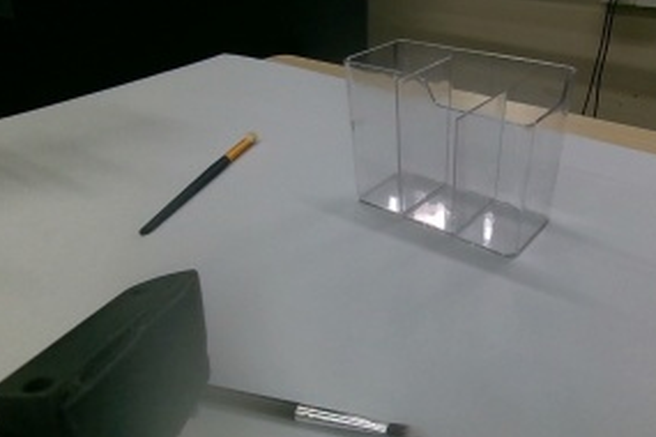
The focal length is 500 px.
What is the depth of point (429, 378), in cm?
23.1
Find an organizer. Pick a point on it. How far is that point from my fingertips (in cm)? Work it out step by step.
Where the fingertips would meet: at (438, 283), depth ~ 11.2 cm
Organizer: at (420, 155), depth ~ 30.3 cm
Forward = object depth - fingertip depth = 30.3 - 11.2 = 19.1 cm
Right of the fingertips ~ 0.4 cm
Down from the fingertips ~ -6.6 cm
Straight-line distance = sqrt(forward**2 + right**2 + down**2) = sqrt(19.1**2 + 0.4**2 + (-6.6)**2) = 20.2 cm
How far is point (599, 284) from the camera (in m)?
0.281
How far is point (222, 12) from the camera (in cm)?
114.8
